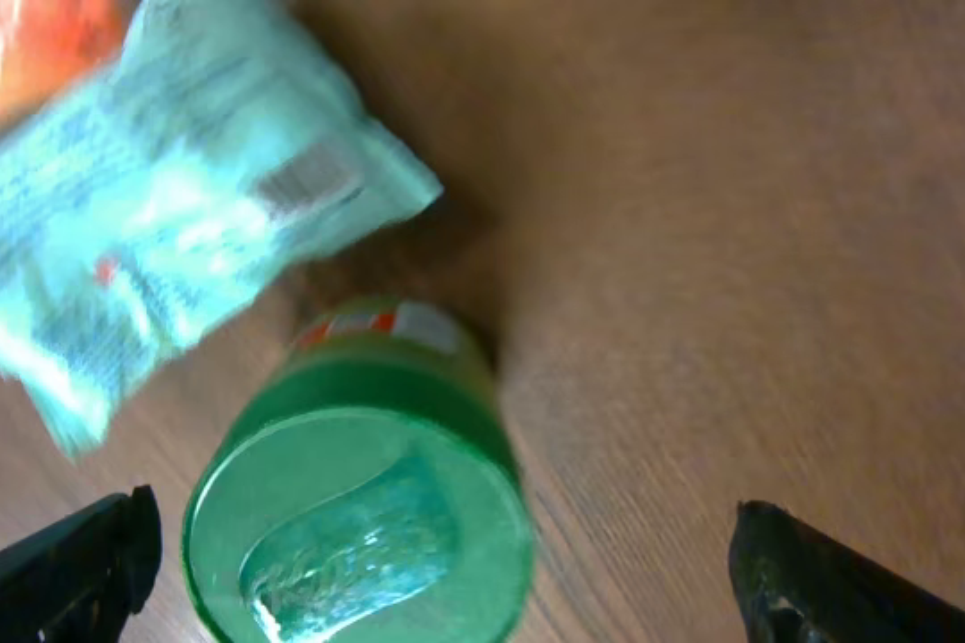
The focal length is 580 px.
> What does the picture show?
A blurry close view of a green-lidded container and a shiny teal packet on a brown wood-grained surface, with part of an orange-red item in a corner and dark gripper fingers at the lower edges.
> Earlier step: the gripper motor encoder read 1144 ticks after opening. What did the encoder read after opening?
The encoder read 1144 ticks.
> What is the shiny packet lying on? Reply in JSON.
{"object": "shiny packet", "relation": "on", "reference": "brown wood-grained surface"}
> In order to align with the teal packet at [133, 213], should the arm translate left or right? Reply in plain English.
That's left.
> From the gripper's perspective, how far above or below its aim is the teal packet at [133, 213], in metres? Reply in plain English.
Go 0.037 m up.
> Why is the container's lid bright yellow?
It isn't yellow; the lid is green.
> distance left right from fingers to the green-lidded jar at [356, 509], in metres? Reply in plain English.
Just about 0.013 m to the left.
